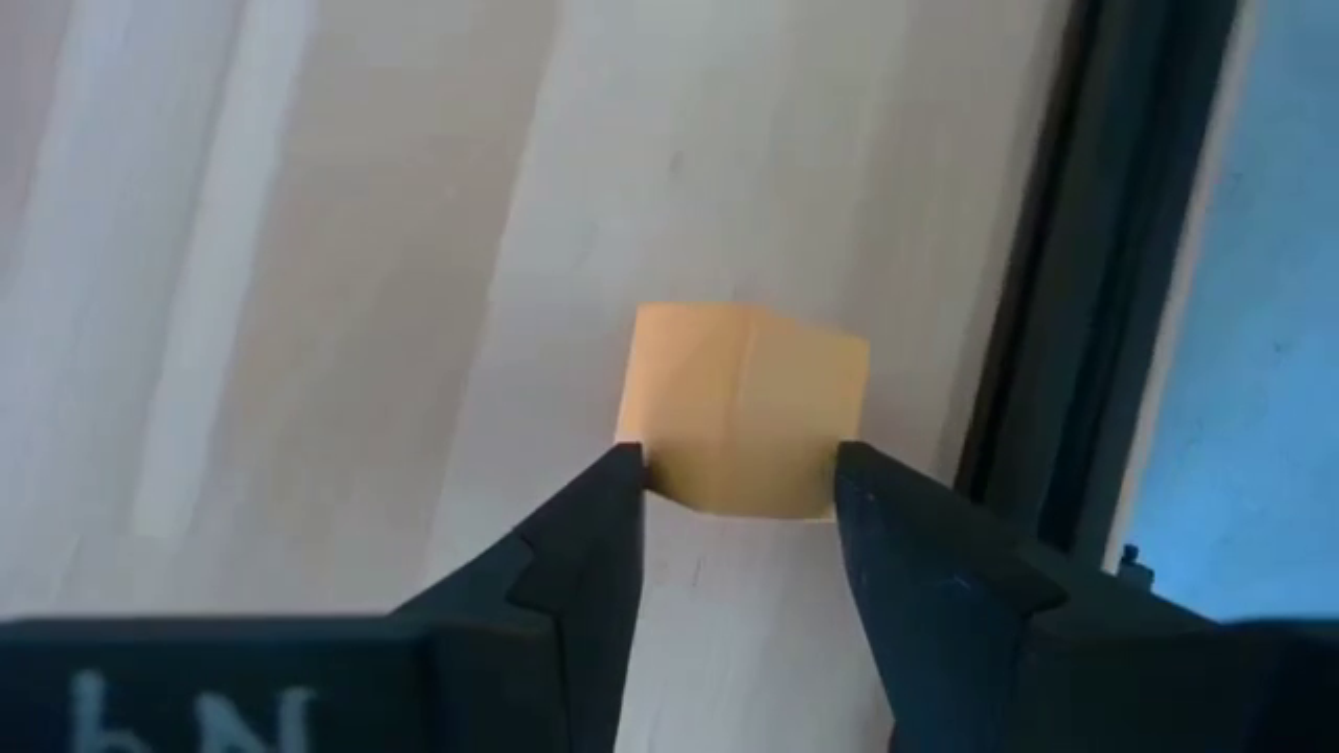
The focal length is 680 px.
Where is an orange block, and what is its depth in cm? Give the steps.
Pixel: (745, 408)
Edges: (622, 390), (859, 432)
Size in pixels = sqrt((859 - 622)**2 + (432 - 390)**2) = 241 px
Real size ~ 3.9 cm
Distance = focal length * real size / size in pixels = 680 * 3.9 / 241 = 11.0 cm
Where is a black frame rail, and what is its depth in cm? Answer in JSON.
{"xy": [1068, 272], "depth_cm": 12.3}
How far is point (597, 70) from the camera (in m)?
0.130
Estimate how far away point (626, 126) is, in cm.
13.0
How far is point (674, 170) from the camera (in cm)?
13.1
